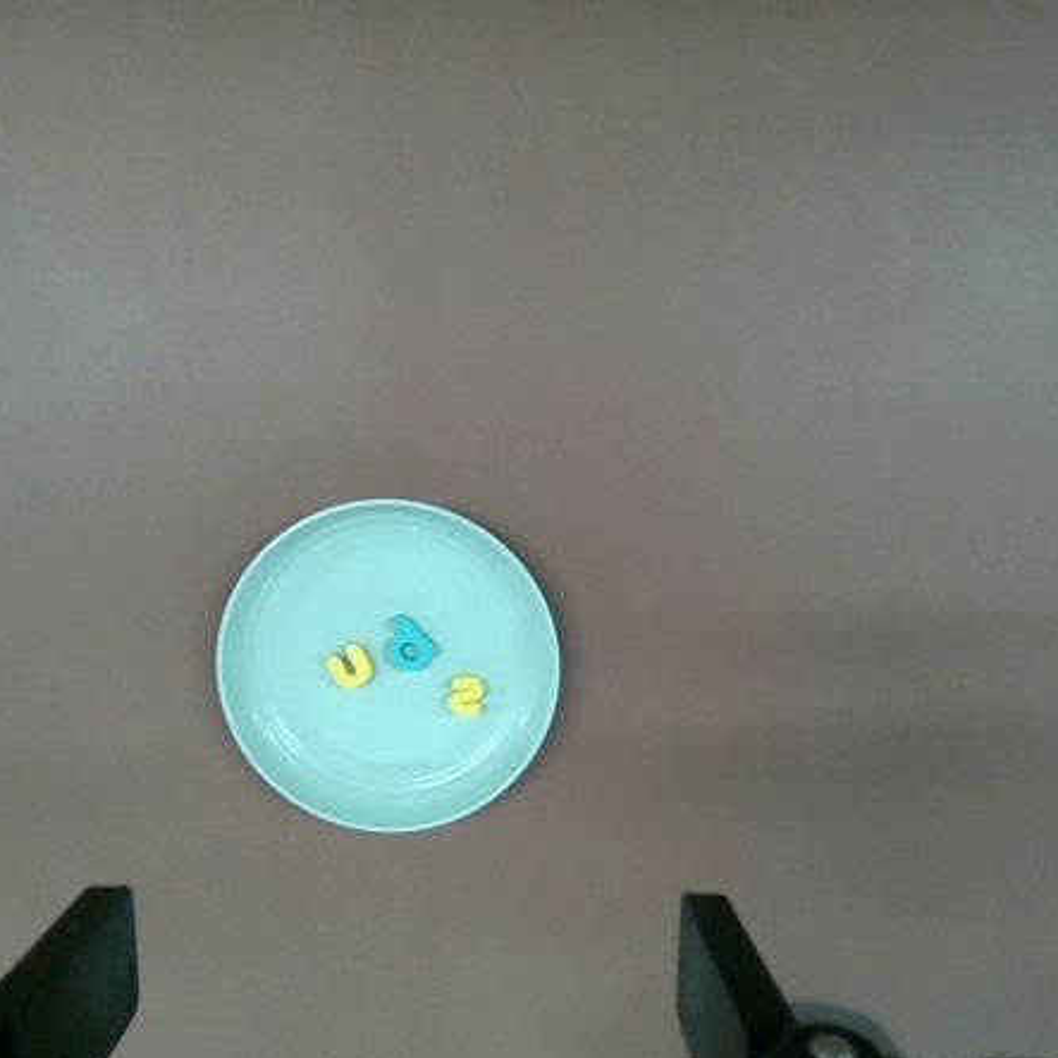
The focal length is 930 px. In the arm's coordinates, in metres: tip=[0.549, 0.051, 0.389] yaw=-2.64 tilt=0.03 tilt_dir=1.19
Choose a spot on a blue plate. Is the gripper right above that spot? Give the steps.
Blue plate: at (378, 753)
Where the gripper would land: (465, 591)
Offset right in the picture: about -0.056 m
Offset up in the picture: about -0.099 m
Picture right, in the arm's axes = (cos(yaw), sin(yaw)) = (cos(-2.64), sin(-2.64)) = (-0.877, -0.481)
Picture up, in the arm's axes = (-sin(yaw), cos(yaw)) = (0.481, -0.877)
Move = offset right * picture right + offset up * picture up = -0.056 * (-0.877, -0.481) + (-0.099) * (0.481, -0.877) = (0.001, 0.114) m
New position = tip + move = (0.549, 0.051) + (0.001, 0.114) = (0.550, 0.165) m
Length of the move = sqrt(0.001^2 + 0.114^2) = 0.114 m
Lined up (within 0.02 m)? 0.114 >= 0.02, so no
